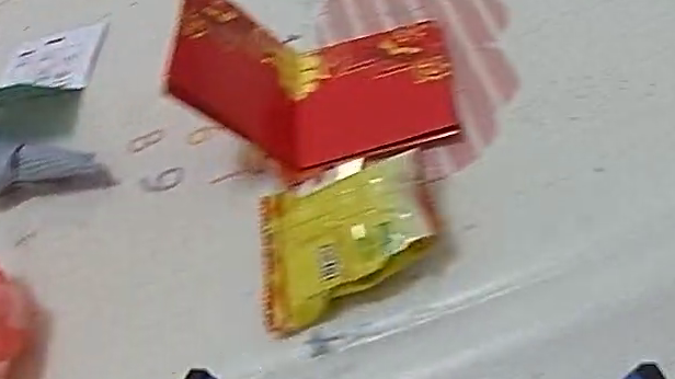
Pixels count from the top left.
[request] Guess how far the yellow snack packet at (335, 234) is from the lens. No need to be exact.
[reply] approx. 27 cm
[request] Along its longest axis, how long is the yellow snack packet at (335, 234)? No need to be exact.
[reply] approx. 8 cm
